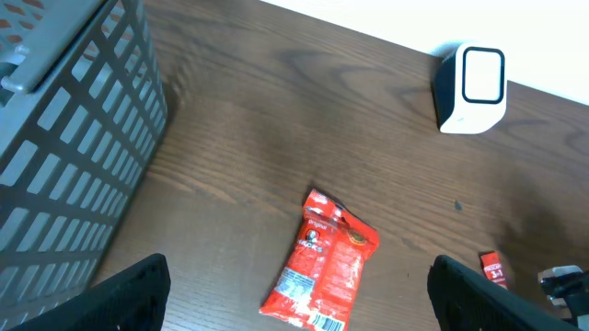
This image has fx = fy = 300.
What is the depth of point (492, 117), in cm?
46.0
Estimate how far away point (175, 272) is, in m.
0.375
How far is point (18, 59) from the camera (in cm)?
15.4
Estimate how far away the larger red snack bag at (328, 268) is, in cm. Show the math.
Real size ≈ 9.3 cm
Edge pixels: (291, 253), (359, 281)
Size in the image = √((359 − 291)² + (281 − 253)²) = 74 px
Distance = focal length × real size ÷ size in the image = 300 × 9.3 ÷ 74 = 37.7 cm
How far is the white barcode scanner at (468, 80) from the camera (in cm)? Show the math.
Real size ≈ 14.1 cm
Edge pixels: (468, 43), (468, 133)
Size in the image = 133 − 43 = 90 px
Distance = focal length × real size ÷ size in the image = 300 × 14.1 ÷ 90 = 47.0 cm
